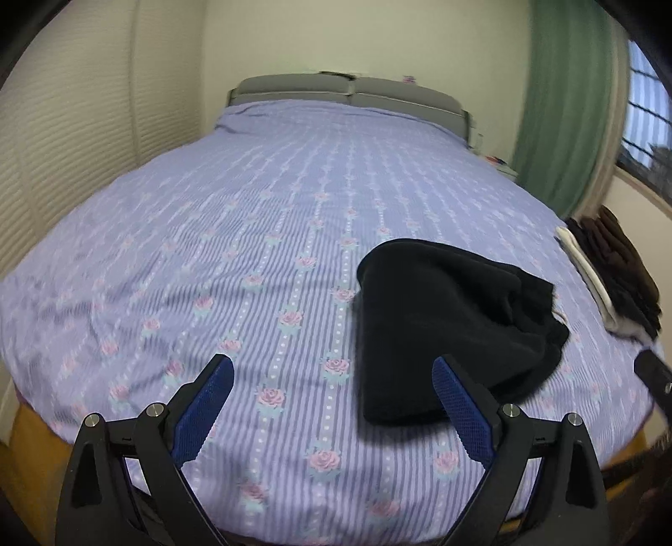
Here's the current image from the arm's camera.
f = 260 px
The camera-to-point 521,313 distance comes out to 23.0 centimetres.
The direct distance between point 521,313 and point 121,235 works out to 62.8 centimetres.
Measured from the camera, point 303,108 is 135.4 centimetres away.
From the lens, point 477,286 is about 21.9 centimetres away.
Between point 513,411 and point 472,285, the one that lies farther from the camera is point 472,285.
